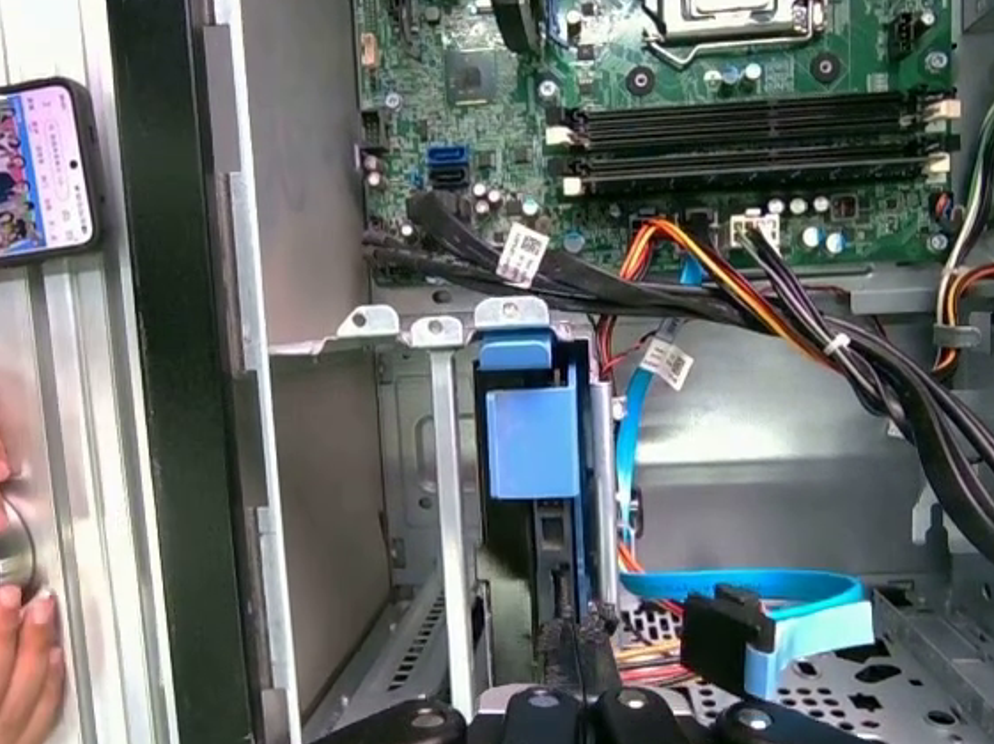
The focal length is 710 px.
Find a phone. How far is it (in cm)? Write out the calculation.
Position in the image: (29, 133)
Edge pixels: (31, 82), (31, 261)
Size in pixels = 261 - 82 = 179 px
Actual size ≈ 8.1 cm
Depth = focal length × actual size / size in pixels = 710 × 8.1 / 179 = 32.1 cm
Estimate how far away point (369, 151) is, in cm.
29.5
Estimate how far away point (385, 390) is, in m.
0.326
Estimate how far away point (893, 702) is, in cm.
23.5
